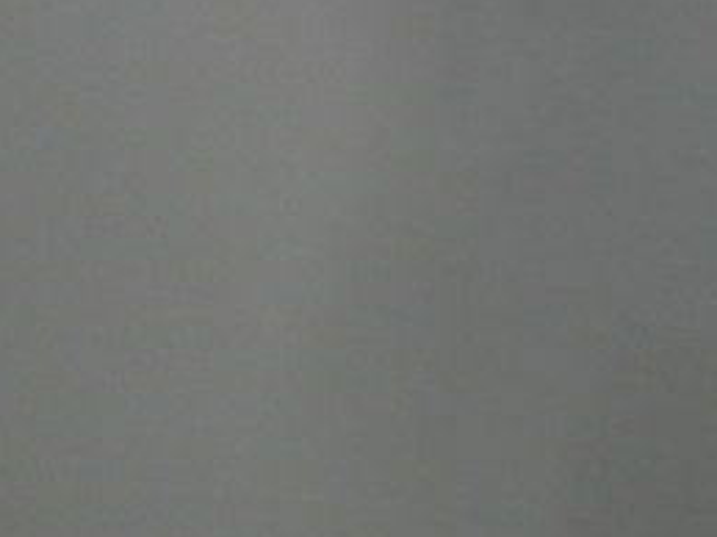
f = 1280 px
measured depth of the surface at x=214, y=208: 0.383 m.
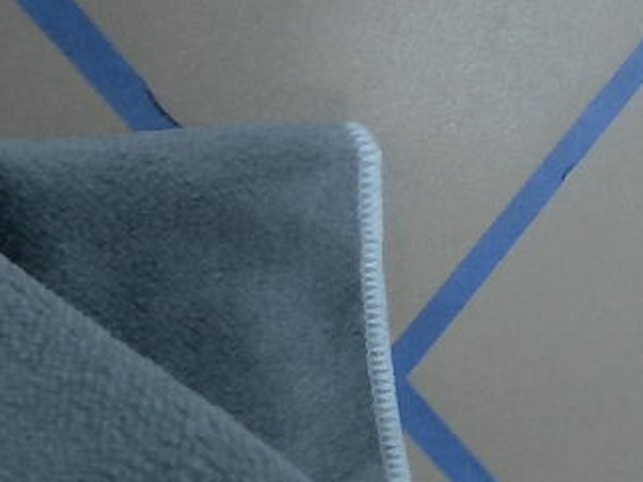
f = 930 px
measured depth of the surface at x=595, y=306: 0.290 m.
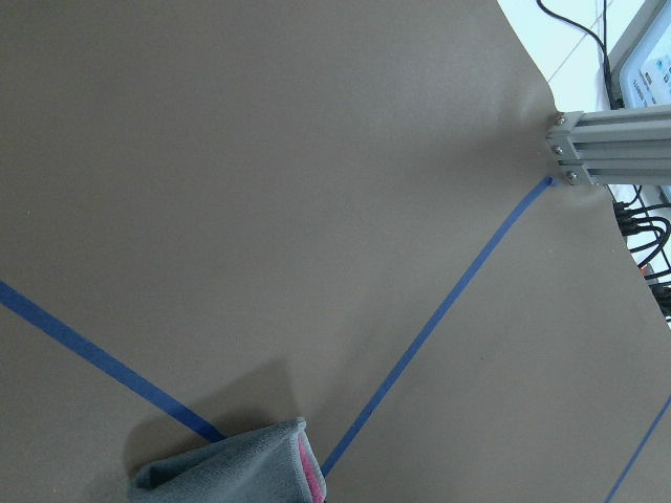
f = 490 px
measured depth of the surface at x=253, y=115: 0.322 m.
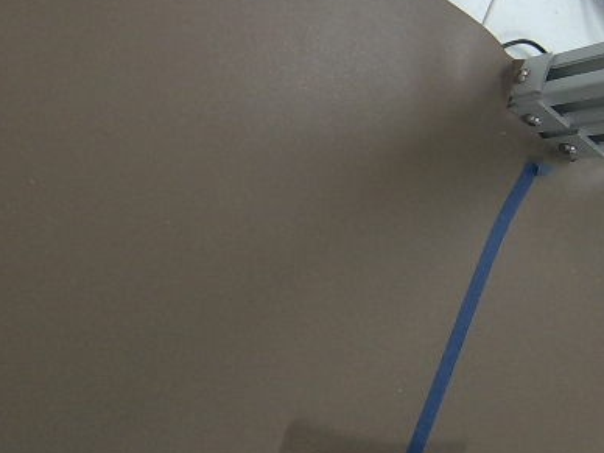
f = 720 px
measured depth of the surface at x=417, y=242: 0.393 m.
